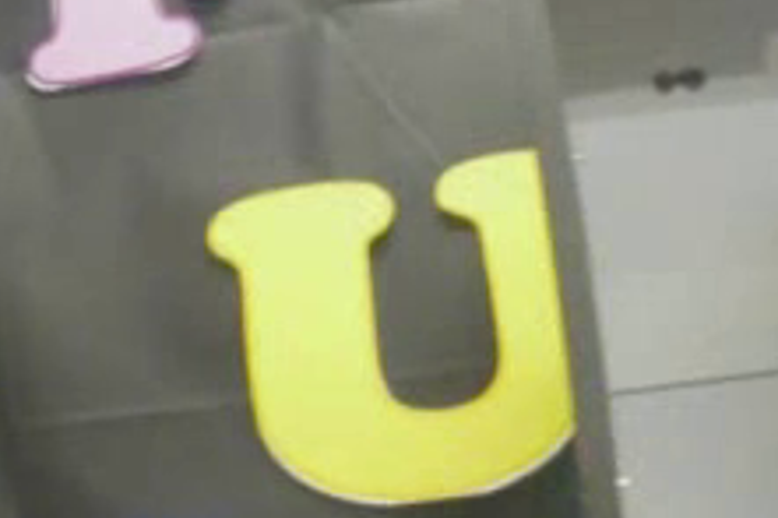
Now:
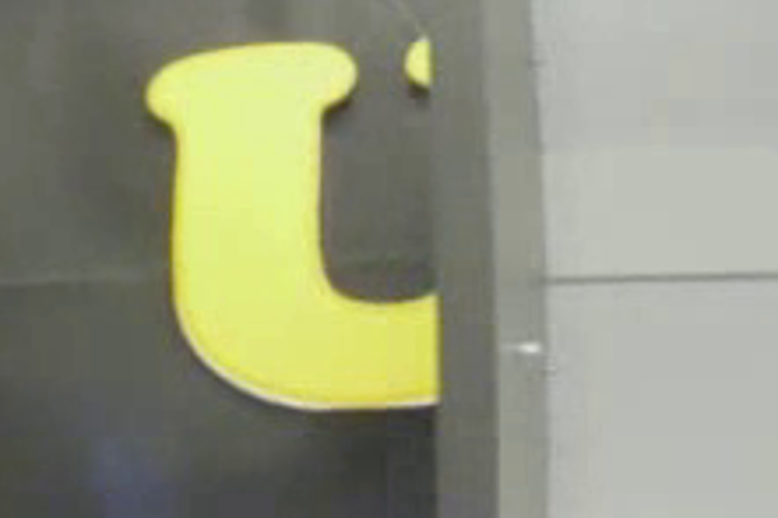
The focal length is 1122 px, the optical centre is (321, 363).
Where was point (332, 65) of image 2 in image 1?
[372, 200]
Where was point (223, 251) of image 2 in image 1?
[295, 374]
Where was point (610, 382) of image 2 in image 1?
[661, 470]
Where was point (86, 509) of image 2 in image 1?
out of view
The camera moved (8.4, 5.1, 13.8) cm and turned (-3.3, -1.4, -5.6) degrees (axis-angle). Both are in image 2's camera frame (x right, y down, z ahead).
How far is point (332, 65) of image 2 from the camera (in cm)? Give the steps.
In image 1: (372, 200)
Lens distortion: too large to triangulate
Depth by eye ≈ 90.2 cm
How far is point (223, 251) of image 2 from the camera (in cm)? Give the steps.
In image 1: (295, 374)
Lens distortion: too large to triangulate
Depth by eye ≈ 89.9 cm
